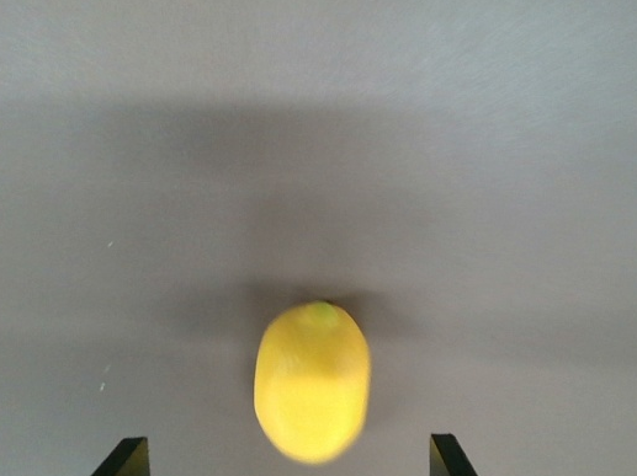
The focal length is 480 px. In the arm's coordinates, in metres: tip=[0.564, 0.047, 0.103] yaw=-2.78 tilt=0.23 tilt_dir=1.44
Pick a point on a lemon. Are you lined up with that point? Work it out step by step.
Lemon: pixel (313, 353)
Spot straight below the gripper: (312, 348)
Offset right in the image ≈ 0.000 m
Offset up in the image ≈ -0.002 m
Image right, in the arm's axes = (cos(yaw), sin(yaw)) = (cos(-2.78), sin(-2.78)) = (-0.935, -0.354)
Image up, in the arm's axes = (-sin(yaw), cos(yaw)) = (0.354, -0.935)
Move = offset right × image right + offset up × image up = 0.000 × (-0.935, -0.354) + (-0.002) × (0.354, -0.935) = (-0.001, 0.002) m
Goal = tip + move = (0.564, 0.047) + (-0.001, 0.002) = (0.563, 0.049) m
Distance to move = √((-0.001)² + 0.002²) = 0.002 m
Lined up (within 0.02 m)? 0.002 < 0.02, so yes
